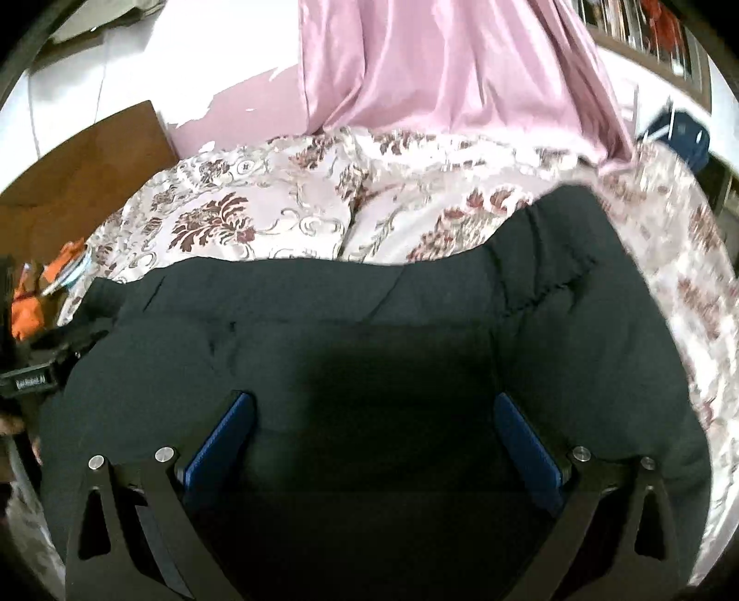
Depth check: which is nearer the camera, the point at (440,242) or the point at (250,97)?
That would be the point at (440,242).
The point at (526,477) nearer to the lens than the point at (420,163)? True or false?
true
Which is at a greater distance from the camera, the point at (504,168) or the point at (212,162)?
The point at (212,162) is further.
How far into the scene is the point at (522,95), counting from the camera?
The camera is 58.6 centimetres from the point at (522,95).
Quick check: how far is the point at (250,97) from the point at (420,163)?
86.1 centimetres or so.
